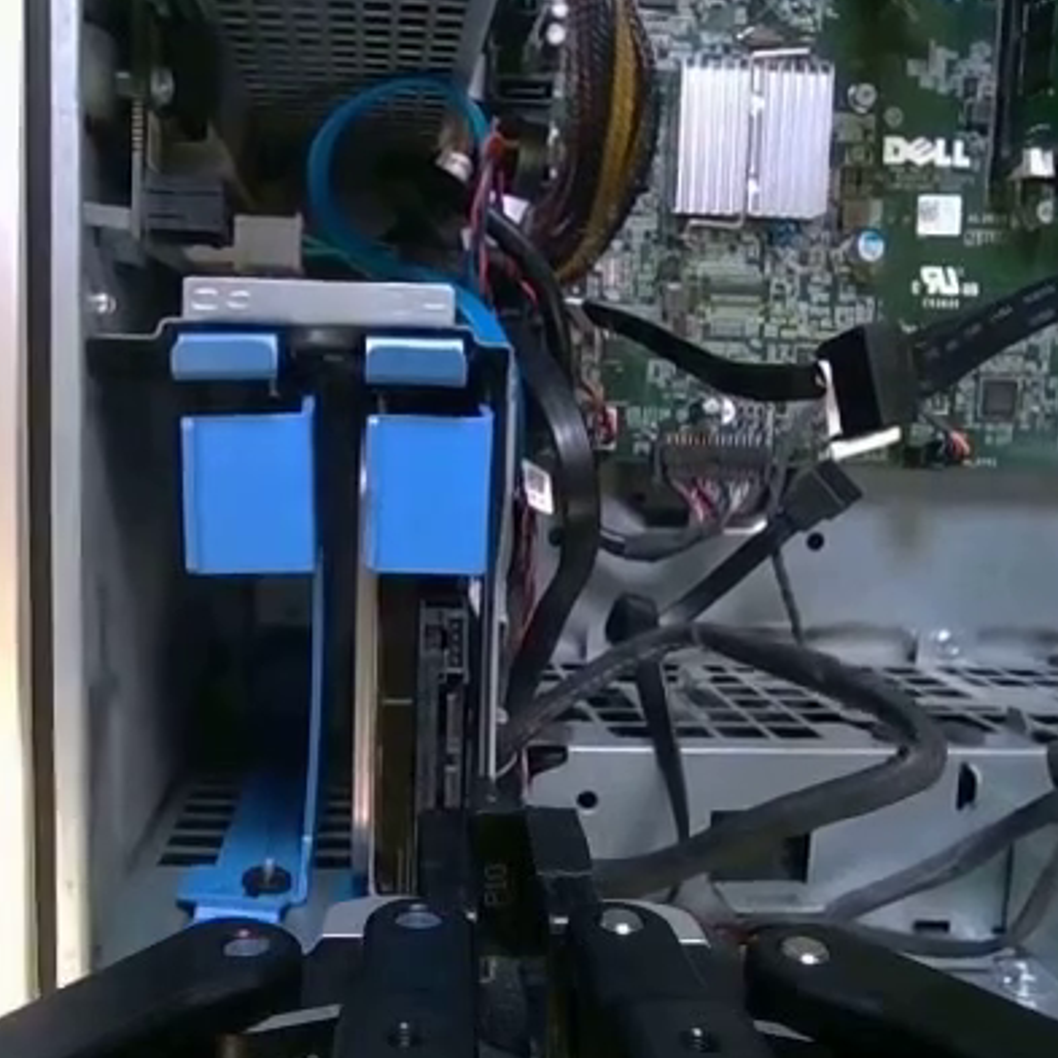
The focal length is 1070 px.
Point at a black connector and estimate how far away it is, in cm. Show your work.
Pixel: (873, 364)
Edge pixels: (858, 325), (885, 427)
Size in pixels = sqrt((885 - 858)**2 + (427 - 325)**2) = 106 px
Actual size ~ 1.4 cm
Distance from the camera = focal length * actual size / size in pixels = 1070 * 1.4 / 106 = 14.1 cm
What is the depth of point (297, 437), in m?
0.174
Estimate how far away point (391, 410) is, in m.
0.177
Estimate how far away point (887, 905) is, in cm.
24.1
